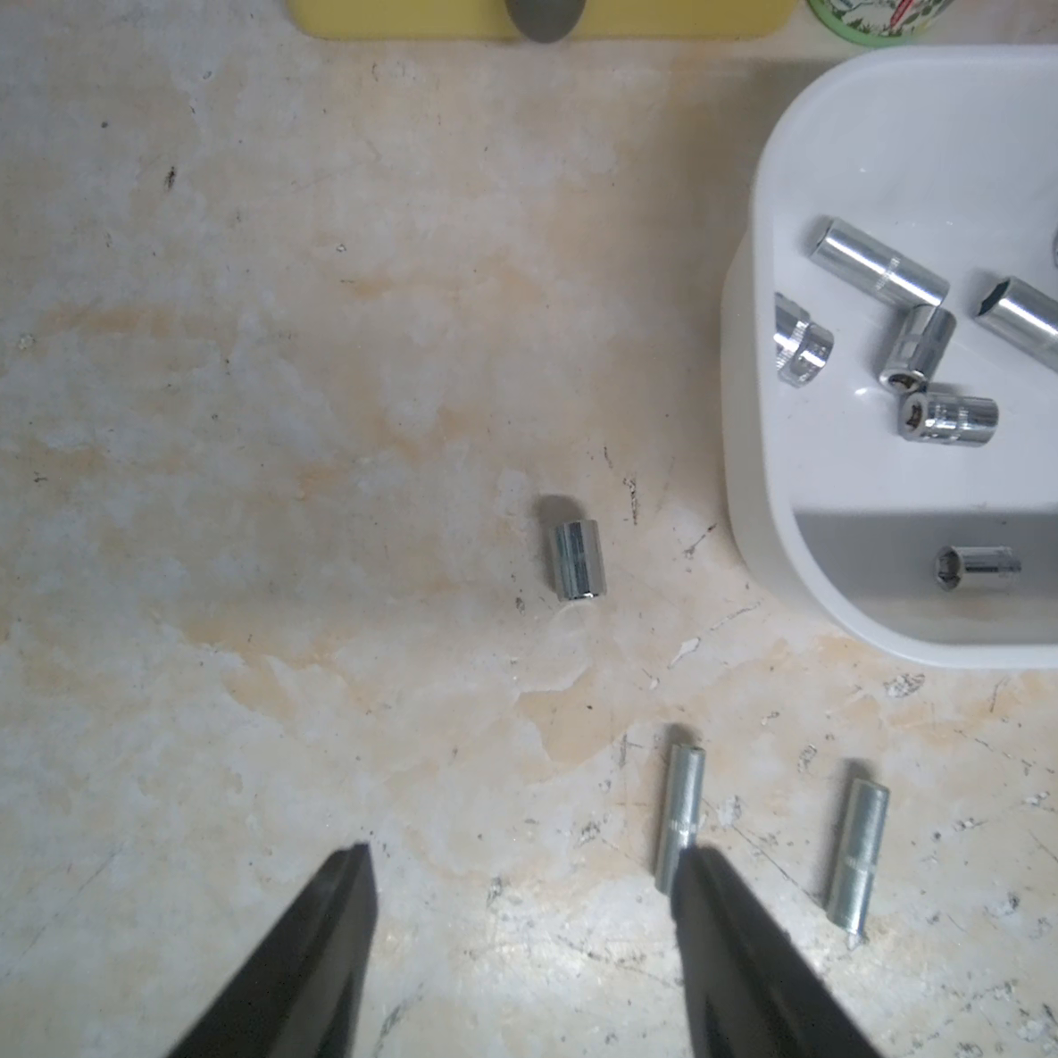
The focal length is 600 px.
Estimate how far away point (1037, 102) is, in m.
0.18
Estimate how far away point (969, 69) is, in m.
0.17
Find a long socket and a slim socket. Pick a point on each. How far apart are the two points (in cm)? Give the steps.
Long socket: pixel (684, 778), depth ≈ 20.6 cm
Slim socket: pixel (851, 254), depth ≈ 22.4 cm
Gap in the image plane ≈ 18.9 cm
Depth gap = 22.4 - 20.6 = 1.8 cm
Total distance = √(gap in the image plane² + depth gap²) = √(18.9² + 1.8²) = 19.0 cm
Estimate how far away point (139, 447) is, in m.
0.22
